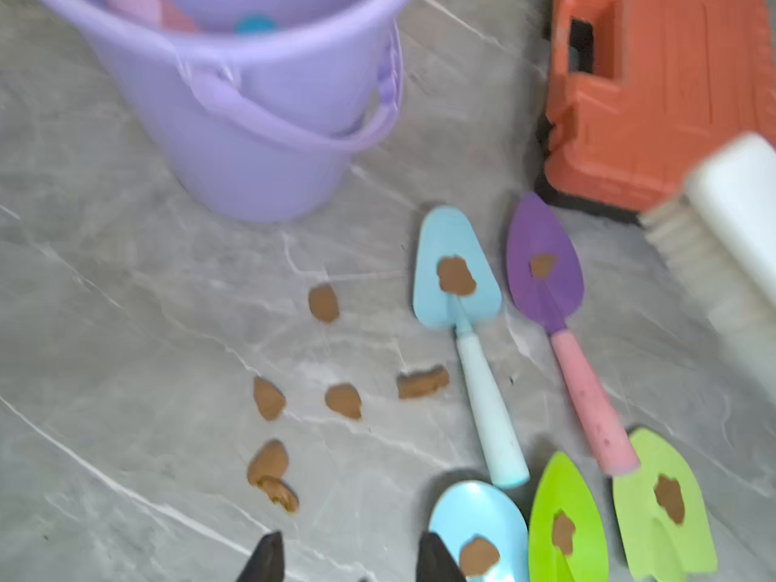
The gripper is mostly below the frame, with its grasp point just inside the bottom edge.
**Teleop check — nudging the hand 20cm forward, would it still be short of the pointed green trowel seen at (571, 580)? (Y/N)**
N

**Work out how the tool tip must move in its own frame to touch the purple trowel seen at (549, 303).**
Right 16.6cm, down 4.5cm, forward 24.5cm

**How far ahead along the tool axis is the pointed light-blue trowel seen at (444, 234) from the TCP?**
26.4cm

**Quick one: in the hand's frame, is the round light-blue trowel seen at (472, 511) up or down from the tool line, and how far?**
Down 14.7cm

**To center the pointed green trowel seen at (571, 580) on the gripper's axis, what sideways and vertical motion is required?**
Right 15.7cm, down 18.8cm

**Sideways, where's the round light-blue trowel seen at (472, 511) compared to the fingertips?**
Right 8.8cm

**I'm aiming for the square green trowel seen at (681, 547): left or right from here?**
Right

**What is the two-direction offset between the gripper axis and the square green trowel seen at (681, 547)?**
Right 24.4cm, down 17.9cm

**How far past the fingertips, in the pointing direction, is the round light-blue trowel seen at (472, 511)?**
13.8cm

